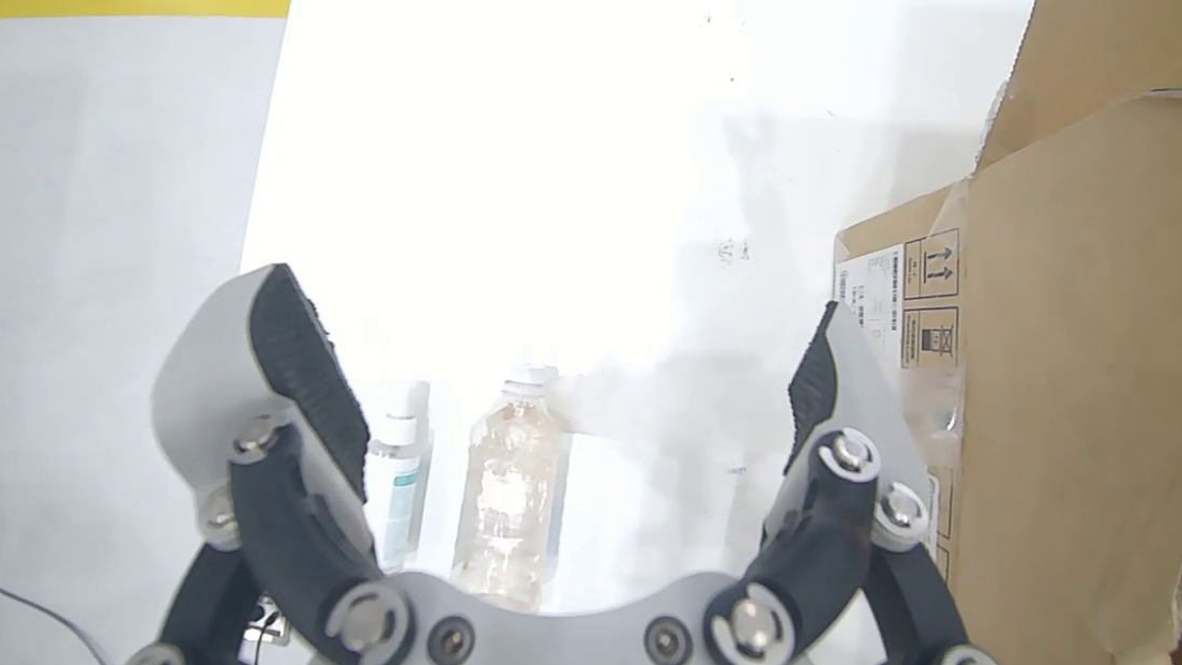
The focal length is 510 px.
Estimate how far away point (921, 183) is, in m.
0.39
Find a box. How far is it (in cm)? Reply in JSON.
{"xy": [1058, 313], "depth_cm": 17.1}
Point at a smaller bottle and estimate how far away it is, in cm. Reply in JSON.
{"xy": [392, 454], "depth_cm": 38.4}
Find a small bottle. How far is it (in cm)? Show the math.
Location: (515, 442)
Edge pixels: (467, 479), (554, 492)
Apparent span = sqrt((554 - 467)^2 + (492 - 479)^2) = 88 px
Real span ≈ 6.3 cm
Depth = focal length * real span / apparent span = 510 * 6.3 / 88 = 36.5 cm
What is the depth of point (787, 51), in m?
0.41
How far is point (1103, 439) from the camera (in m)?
0.15
